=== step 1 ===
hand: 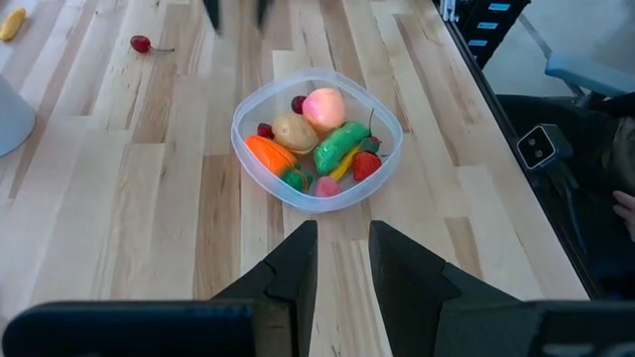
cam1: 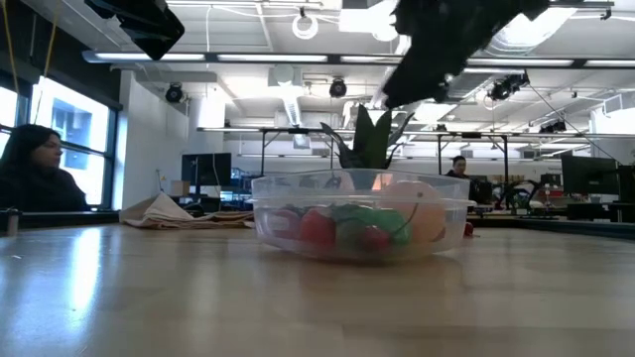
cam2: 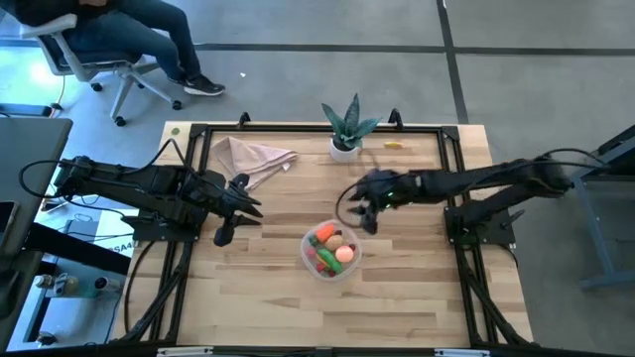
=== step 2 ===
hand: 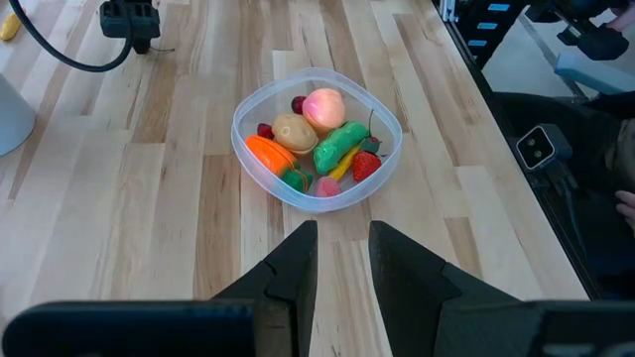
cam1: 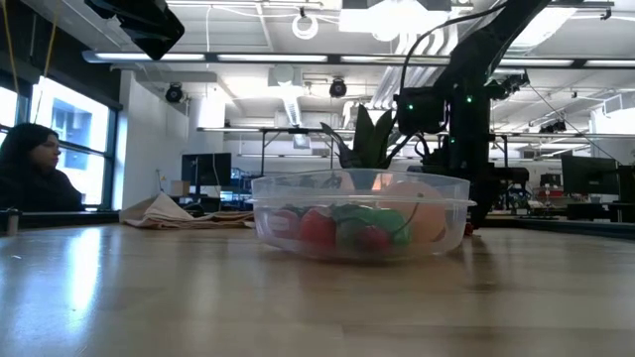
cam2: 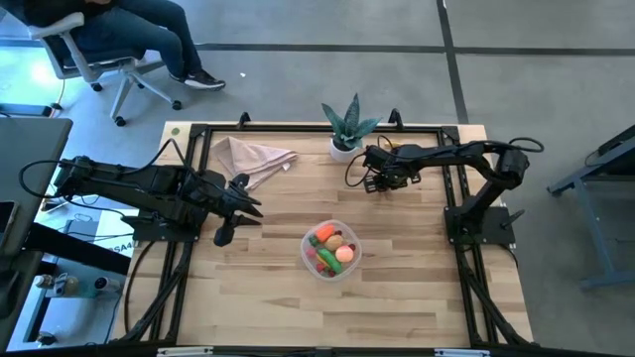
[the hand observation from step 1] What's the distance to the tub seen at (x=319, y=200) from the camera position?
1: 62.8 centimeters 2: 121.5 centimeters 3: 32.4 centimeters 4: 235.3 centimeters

3

